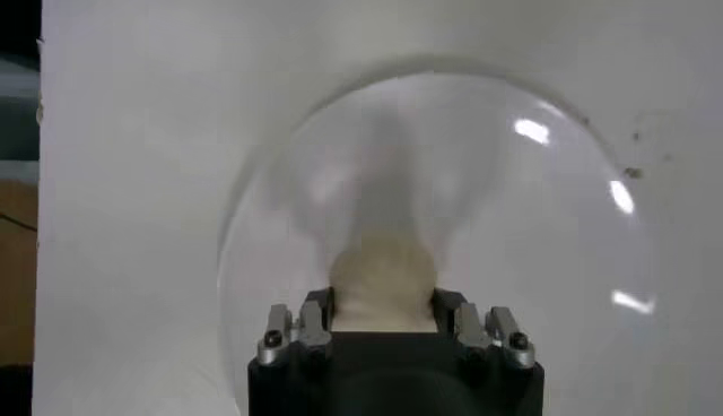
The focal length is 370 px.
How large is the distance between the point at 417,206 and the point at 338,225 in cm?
6.0

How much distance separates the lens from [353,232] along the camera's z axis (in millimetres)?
272

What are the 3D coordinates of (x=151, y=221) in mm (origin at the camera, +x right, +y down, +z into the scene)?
(-152, 8, 262)

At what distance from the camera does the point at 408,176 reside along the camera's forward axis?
274 mm

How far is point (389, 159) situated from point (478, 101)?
0.08 m

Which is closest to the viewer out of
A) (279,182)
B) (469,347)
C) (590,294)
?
(469,347)

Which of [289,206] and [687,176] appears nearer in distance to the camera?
[289,206]

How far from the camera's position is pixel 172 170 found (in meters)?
0.26

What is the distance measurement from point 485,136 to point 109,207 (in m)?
0.28

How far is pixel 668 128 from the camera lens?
0.980ft

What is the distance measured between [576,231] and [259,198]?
9.52 inches

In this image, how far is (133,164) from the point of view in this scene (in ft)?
0.85

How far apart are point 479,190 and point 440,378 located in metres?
0.17

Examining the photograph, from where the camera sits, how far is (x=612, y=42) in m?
0.29

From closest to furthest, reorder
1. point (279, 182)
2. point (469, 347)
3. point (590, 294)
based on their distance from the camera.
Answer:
point (469, 347) < point (279, 182) < point (590, 294)

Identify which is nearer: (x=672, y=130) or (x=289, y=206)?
(x=289, y=206)

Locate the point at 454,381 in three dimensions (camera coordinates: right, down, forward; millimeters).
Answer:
(32, 63, 134)

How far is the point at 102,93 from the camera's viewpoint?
0.26m

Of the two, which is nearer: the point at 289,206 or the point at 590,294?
the point at 289,206

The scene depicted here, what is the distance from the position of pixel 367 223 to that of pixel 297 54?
0.437 ft

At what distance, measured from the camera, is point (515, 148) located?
276mm

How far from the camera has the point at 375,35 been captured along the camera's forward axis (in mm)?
274

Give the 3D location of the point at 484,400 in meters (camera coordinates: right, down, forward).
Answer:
(0.041, 0.067, 0.128)
